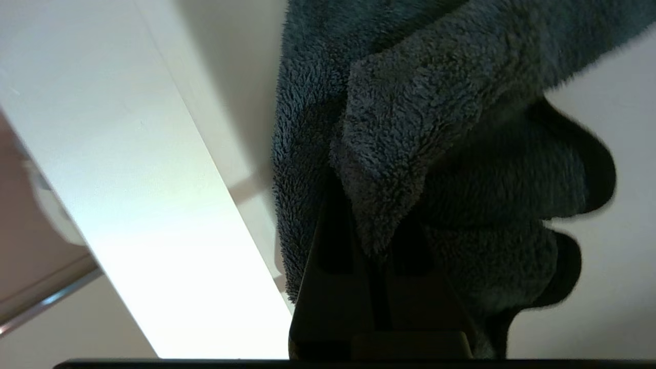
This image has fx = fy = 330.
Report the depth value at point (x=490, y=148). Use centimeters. The depth is 10.9 cm.
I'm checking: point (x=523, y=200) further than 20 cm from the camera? no
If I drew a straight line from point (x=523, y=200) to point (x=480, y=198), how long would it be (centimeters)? 1.3 cm
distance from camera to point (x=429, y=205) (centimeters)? Roughly 11.2 cm.
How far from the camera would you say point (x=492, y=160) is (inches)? Maybe 4.3 in.
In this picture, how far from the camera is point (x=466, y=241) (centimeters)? I'd say 11.1 cm.
